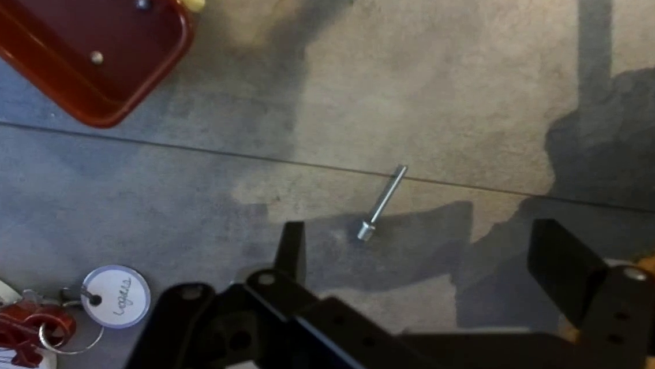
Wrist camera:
distance from camera to the desk at pixel <456, 124>? No need to be exact. Answer in a sentence.
=> Relative to the camera, the desk at pixel <456, 124> sits at a depth of 18 cm.
Q: distance between the desk at pixel <456, 124> and the pin at pixel <388, 194>? No need to be exact. Answer in a sentence.
=> The vector from the desk at pixel <456, 124> to the pin at pixel <388, 194> has a length of 4 cm.
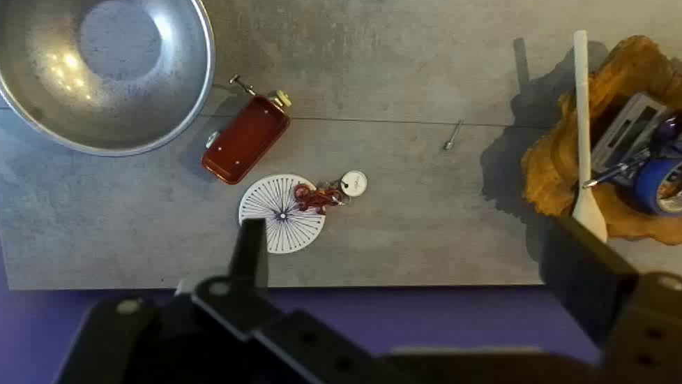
distance from camera to pixel <8, 188>? No need to be exact. Answer in a sentence.
=> Relative to the camera, pixel <8, 188> sits at a depth of 55 cm.
Q: distance between the round silvery steel bowl at pixel <101, 43> and pixel <160, 174>? No need to be exact. Answer in a sentence.
=> The vector from the round silvery steel bowl at pixel <101, 43> to pixel <160, 174> has a length of 15 cm.
